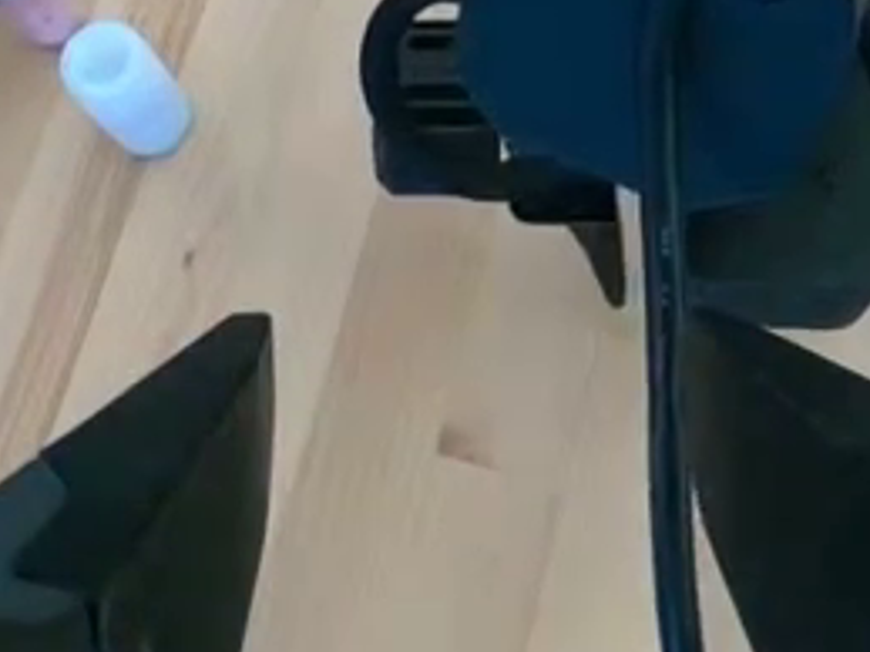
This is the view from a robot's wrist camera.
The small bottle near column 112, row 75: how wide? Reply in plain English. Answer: 3.3 centimeters or so.
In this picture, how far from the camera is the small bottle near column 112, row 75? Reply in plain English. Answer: Around 38.9 centimeters.
